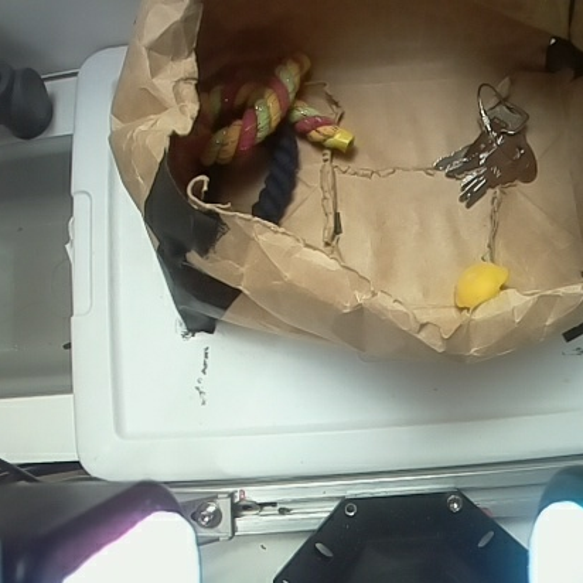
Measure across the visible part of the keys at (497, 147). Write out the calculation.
True span ≈ 7.2 cm
Edges: (465, 204), (521, 107)
Apparent span = √((521 - 465)² + (204 - 107)²) = 112 px
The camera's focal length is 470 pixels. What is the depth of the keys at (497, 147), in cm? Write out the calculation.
Distance = focal length · true span / apparent span = 470 · 7.2 / 112 = 30.2 cm
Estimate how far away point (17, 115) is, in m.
0.302
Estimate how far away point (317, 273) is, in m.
0.169
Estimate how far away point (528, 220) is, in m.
0.291
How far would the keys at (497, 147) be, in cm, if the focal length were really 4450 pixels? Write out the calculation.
Distance = focal length · true span / apparent span = 4450 · 7.2 / 112 = 286.1 cm
